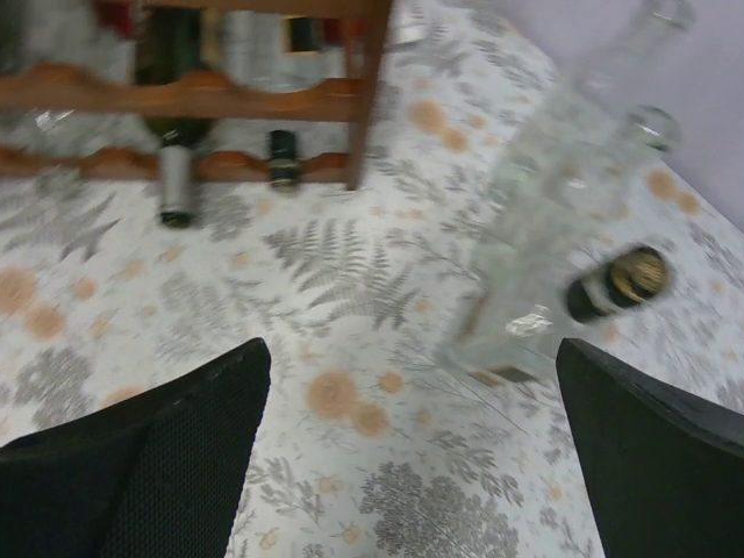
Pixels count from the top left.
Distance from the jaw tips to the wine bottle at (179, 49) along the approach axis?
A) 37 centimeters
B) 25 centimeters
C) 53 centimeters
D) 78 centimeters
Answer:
A
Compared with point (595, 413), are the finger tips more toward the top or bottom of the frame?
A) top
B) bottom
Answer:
A
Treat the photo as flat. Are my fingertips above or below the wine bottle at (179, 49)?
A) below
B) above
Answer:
A
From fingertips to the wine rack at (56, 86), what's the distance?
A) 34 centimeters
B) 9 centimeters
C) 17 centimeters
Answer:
A
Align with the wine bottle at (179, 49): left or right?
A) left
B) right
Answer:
A
